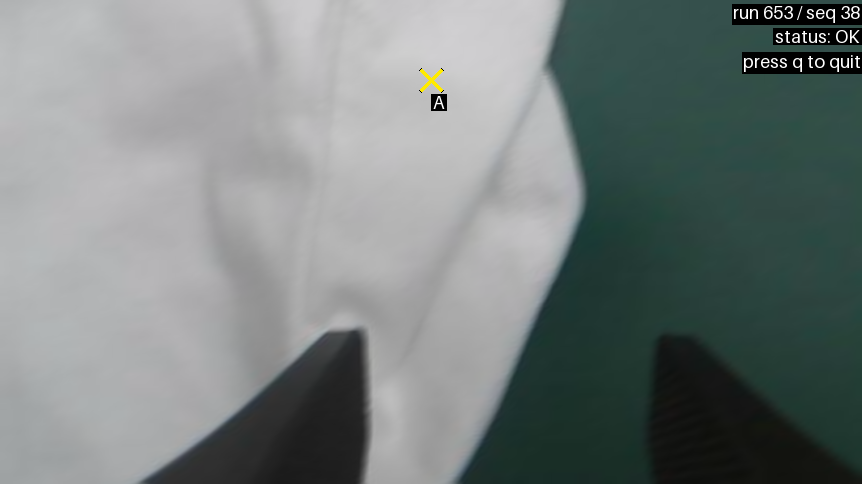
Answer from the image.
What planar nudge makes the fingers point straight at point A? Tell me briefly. 0.8in left and 1.1in up, roughly.
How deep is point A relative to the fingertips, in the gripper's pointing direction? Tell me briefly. Approximately 3.8in.
